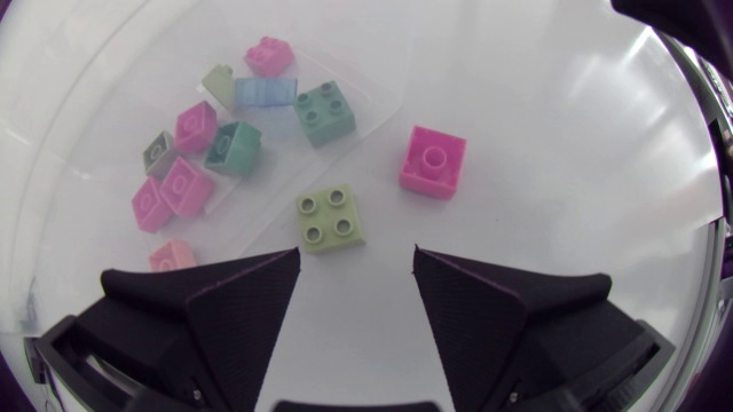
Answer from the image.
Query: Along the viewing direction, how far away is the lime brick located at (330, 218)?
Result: 134 mm.
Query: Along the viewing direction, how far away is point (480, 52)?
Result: 181 mm.
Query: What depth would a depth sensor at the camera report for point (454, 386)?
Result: 64 mm.
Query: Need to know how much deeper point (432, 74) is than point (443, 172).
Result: 44 mm.
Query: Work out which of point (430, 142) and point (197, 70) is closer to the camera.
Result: Point (430, 142).
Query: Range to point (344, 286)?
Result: 139 mm.
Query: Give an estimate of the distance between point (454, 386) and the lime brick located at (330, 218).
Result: 98 mm.
